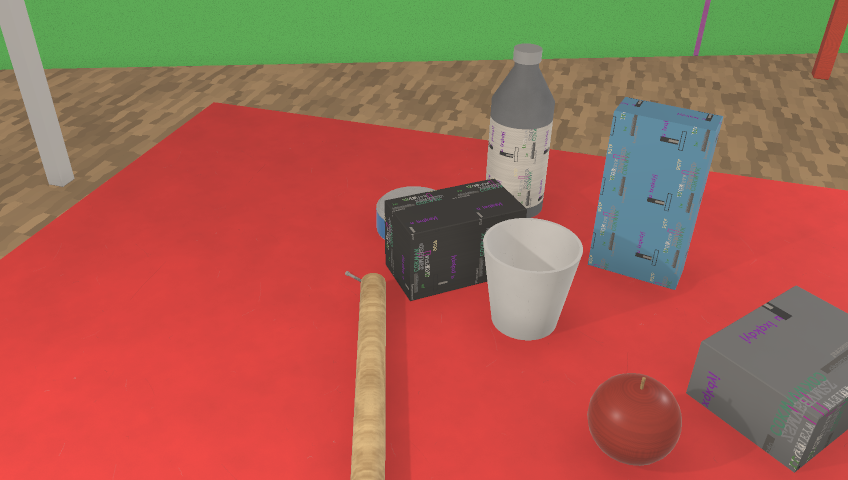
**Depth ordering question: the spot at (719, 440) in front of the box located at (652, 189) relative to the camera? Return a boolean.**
true

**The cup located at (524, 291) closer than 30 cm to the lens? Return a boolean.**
false

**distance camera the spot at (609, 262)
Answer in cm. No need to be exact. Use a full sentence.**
The estimated depth of the spot at (609, 262) from the camera is 76 cm.

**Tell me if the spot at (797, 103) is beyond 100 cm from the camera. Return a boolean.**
true

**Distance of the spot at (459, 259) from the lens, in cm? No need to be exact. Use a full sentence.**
The estimated depth of the spot at (459, 259) from the camera is 72 cm.

